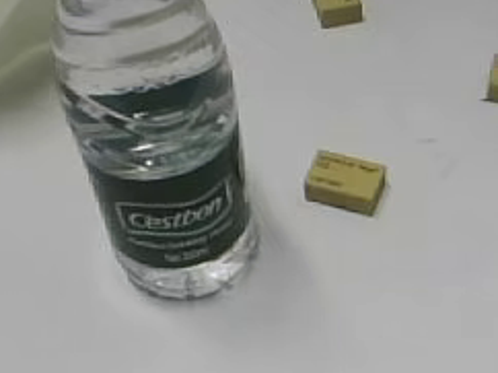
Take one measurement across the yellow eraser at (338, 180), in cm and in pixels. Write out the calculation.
Real span ~ 3.3 cm
Edge pixels: (310, 173), (381, 191)
Apparent span = sqrt((381 - 310)**2 + (191 - 173)**2) = 73 px
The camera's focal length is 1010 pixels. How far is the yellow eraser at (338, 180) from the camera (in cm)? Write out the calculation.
Distance = focal length * real span / apparent span = 1010 * 3.3 / 73 = 45.7 cm
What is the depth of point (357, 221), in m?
0.437
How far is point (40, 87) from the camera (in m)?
0.484
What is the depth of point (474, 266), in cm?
42.3
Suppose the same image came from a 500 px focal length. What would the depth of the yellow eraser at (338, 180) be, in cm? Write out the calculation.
Distance = focal length * real span / apparent span = 500 * 3.3 / 73 = 22.6 cm
